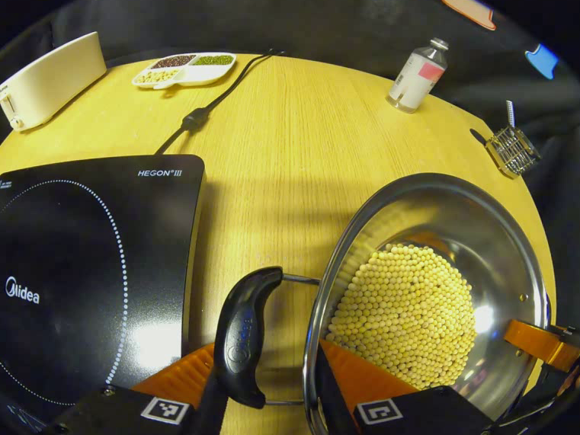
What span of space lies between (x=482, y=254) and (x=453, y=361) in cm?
12.0

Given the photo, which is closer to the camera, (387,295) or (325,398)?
(325,398)

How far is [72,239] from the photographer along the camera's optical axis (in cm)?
11.4

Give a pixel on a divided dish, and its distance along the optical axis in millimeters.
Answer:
[183, 69], 307 millimeters

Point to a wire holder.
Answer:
(511, 149)

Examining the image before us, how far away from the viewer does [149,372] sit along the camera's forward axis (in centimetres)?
9.0

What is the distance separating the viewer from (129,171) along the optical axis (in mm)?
145

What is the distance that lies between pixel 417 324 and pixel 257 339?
142 millimetres

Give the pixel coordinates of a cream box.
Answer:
[49,78]

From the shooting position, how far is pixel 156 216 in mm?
134

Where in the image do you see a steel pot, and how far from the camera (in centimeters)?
(473, 224), 17.6 centimeters

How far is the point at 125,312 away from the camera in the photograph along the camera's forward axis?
0.103 m

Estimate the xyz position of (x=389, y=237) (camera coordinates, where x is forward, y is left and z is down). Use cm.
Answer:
(18.7, -8.2, 1.7)

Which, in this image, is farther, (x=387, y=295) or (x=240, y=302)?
(x=387, y=295)

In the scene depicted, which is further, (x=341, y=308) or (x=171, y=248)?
(x=341, y=308)

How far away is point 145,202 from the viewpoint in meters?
0.137

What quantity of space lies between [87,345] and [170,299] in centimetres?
6.9

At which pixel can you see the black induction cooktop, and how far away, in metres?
(76, 269), 0.106 metres

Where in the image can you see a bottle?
[418,75]

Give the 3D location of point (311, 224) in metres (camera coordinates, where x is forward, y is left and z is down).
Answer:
(0.206, -0.018, 0.006)

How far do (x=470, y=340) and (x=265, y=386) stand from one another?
19.9 cm

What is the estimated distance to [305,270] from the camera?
0.184 m

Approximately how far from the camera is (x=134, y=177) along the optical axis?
144 millimetres
